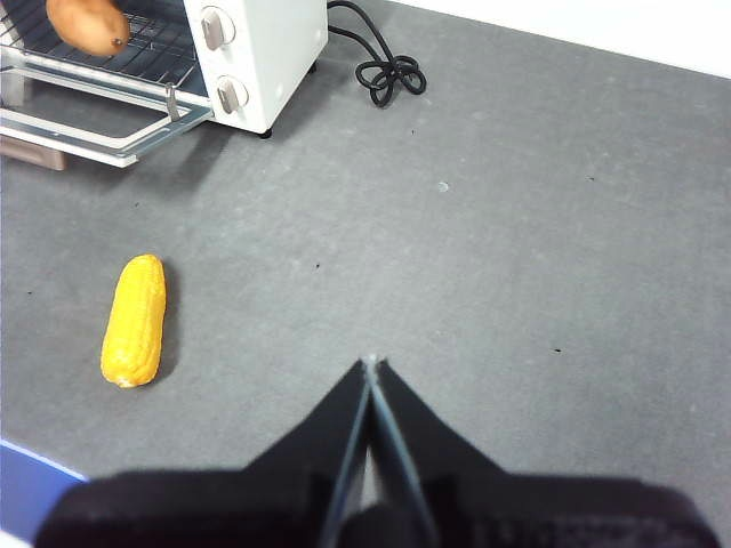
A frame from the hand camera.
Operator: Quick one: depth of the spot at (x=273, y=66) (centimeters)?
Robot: 53.9 centimeters.
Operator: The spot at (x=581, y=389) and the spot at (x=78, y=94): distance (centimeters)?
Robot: About 68.1 centimeters.
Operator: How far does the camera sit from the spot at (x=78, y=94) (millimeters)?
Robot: Approximately 656 millimeters.
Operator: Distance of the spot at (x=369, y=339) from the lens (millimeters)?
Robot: The camera is 487 millimeters from the spot at (x=369, y=339).
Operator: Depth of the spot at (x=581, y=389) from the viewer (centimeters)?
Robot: I'd estimate 46.9 centimeters.
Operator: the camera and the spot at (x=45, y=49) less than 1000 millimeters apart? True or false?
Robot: true
